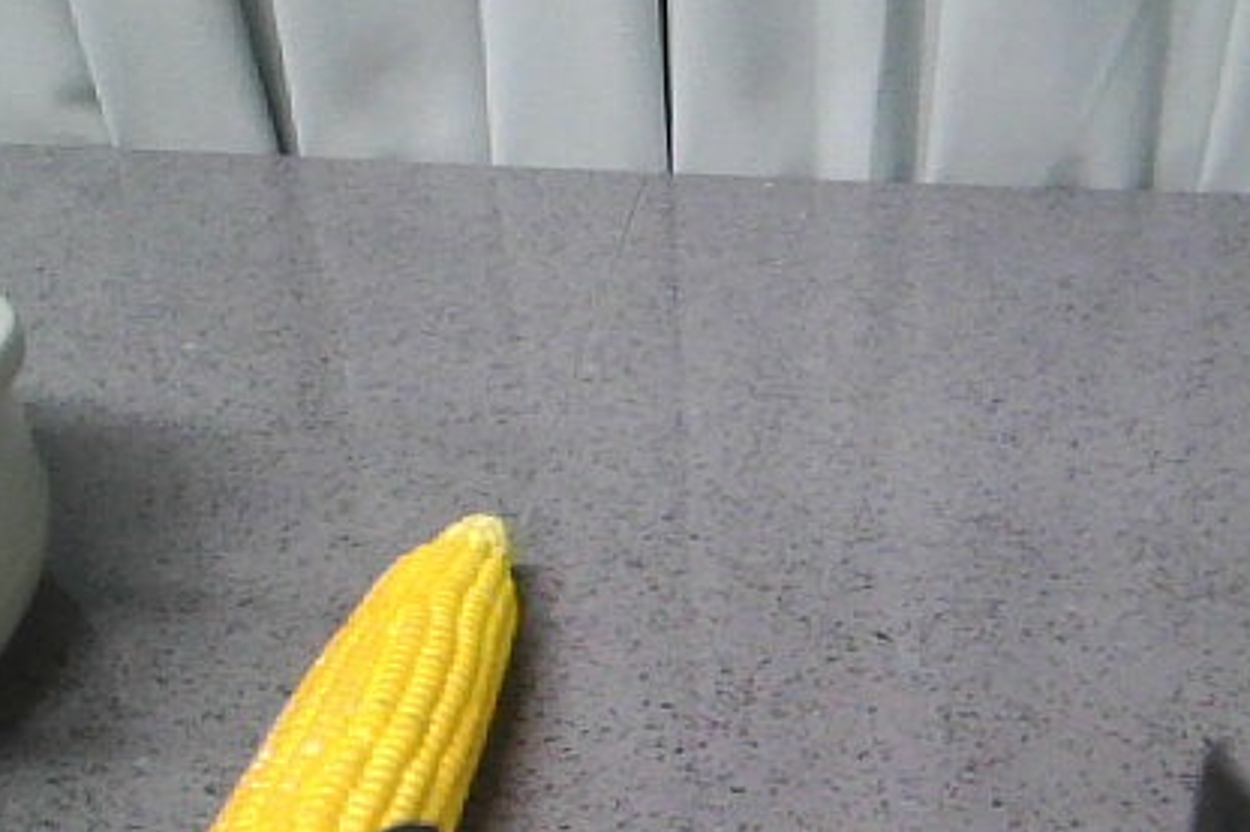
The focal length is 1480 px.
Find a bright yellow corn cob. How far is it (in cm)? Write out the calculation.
Location: (374, 743)
Endpoints: (276, 720), (453, 829)
Size in pixels = √((453 − 276)² + (829 − 720)²) = 208 px
Physical size ≈ 5.0 cm
Distance from the camera = focal length × physical size ÷ size in pixels = 1480 × 5.0 ÷ 208 = 35.6 cm
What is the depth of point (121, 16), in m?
0.722
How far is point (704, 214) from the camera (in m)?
0.712
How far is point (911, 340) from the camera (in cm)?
61.4
